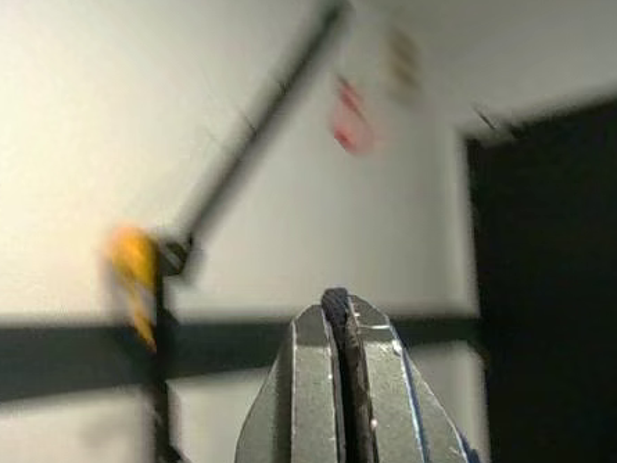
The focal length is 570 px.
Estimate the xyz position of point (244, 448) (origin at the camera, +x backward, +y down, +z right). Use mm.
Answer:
(-72, 28, -8)

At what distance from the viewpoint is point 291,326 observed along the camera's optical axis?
88mm

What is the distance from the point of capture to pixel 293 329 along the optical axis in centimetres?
8.6

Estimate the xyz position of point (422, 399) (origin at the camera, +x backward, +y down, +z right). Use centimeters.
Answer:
(-7.7, 2.3, 1.6)

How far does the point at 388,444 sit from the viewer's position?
6.8 cm

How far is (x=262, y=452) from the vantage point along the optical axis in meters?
0.069

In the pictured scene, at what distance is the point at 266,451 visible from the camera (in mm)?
69

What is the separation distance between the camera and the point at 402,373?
0.078 meters

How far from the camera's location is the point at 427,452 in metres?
0.069

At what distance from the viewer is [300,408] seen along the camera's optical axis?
2.81 inches

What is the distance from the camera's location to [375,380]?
0.250 feet
